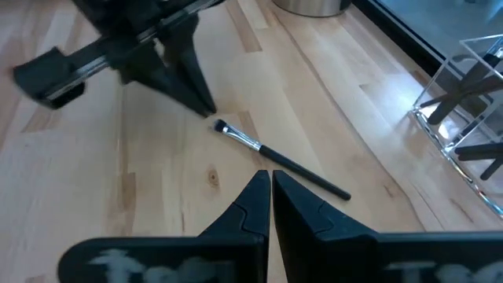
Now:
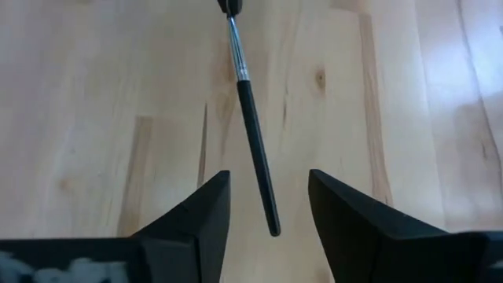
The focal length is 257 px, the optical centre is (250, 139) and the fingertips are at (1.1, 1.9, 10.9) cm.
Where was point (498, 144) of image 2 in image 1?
[399, 182]
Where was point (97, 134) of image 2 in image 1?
out of view
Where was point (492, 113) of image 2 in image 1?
[382, 158]
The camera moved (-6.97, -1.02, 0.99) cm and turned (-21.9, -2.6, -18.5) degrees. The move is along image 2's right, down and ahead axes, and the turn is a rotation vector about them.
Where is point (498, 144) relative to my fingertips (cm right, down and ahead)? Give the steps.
Same point in image 1: (399, 182)
Lens distortion: small
With the camera's turn undone = (399, 182) rotated by (21.9, 2.6, 18.5) degrees = (405, 132)
Parallax in x = 405 − 498 = -93 px
Pixels from centre = 405 − 250 = 155 px
Depth = (focal length × move right − pixels from centre × move ahead) / parallax = (257 × (-6.97) − 155 × 0.99) / (-93) = (-1791.29 − 153.45) / (-93) = -1944.74 / (-93) = 20.9 cm
Right of the camera ≈ 20.5 cm
Down from the camera ≈ 0.4 cm
Offset = (right, down, depth) − fingertips = (20.5, 0.4, 20.9) − (1.1, 1.9, 10.9) = (19.4, -1.5, 10.0) cm
Between the fingers? no
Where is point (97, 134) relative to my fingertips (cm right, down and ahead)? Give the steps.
Same point in image 1: out of view, so can't triangulate
Depth ≈ 16.0 cm
Right of the camera = (x − centre x) × depth / focal length = (97 − 250) × 16.0 / 257 = -9.5 cm
Down from the camera = (y − centre y) × depth / focal length = (134 − 139) × 16.0 / 257 = -0.3 cm
Offset = (right, down, depth) − fingertips = (-9.5, -0.3, 16.0) − (1.1, 1.9, 10.9) = (-10.6, -2.2, 5.1) cm
Between the fingers? no
